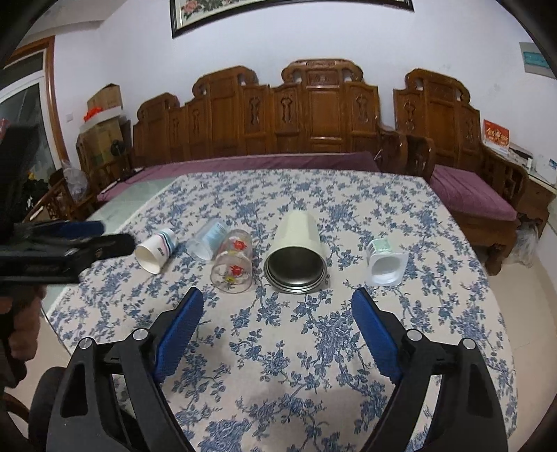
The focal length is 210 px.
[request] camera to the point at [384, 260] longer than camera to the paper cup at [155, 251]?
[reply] nope
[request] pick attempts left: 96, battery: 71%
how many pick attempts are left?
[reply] 96 pick attempts
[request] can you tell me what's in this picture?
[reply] several cups and glasses lie on their sides on a patterned tablecloth, with black gripper fingers in front and wooden furniture behind.
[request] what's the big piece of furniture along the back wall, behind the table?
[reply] it's a carved wooden bench with a purple seat.
